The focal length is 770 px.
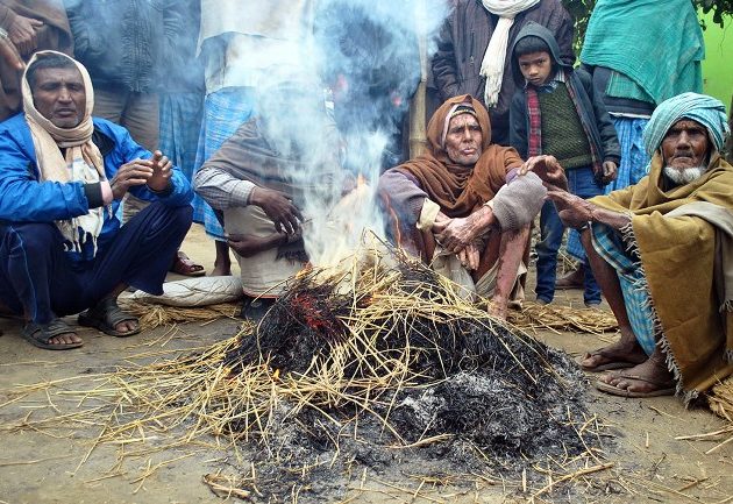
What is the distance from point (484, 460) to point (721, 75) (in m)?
11.0

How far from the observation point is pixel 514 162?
4.72 meters

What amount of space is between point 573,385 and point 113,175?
2.93 m

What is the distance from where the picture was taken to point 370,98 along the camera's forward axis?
230 inches

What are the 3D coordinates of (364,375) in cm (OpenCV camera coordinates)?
(-1, 53, 333)

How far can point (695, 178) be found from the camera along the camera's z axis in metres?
3.79

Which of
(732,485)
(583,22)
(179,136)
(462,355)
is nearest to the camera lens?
(732,485)

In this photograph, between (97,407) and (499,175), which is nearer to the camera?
(97,407)

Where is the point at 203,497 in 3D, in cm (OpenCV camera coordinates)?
(-55, 83, 261)

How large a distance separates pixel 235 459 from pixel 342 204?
234 cm

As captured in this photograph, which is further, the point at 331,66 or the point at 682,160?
the point at 331,66

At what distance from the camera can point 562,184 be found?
463cm

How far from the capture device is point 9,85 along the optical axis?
182 inches

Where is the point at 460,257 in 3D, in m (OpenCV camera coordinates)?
(0.56, 0.03, 4.62)

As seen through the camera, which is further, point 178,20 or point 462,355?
point 178,20

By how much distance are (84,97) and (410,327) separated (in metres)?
2.43

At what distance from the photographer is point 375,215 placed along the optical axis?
4.89 meters

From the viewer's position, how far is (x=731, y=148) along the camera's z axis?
6.04 meters

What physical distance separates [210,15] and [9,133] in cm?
161

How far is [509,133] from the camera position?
564 cm

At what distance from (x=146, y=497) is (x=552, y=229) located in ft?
11.6

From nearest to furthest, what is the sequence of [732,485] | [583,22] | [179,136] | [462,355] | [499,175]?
[732,485] < [462,355] < [499,175] < [179,136] < [583,22]

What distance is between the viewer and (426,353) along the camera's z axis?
133 inches
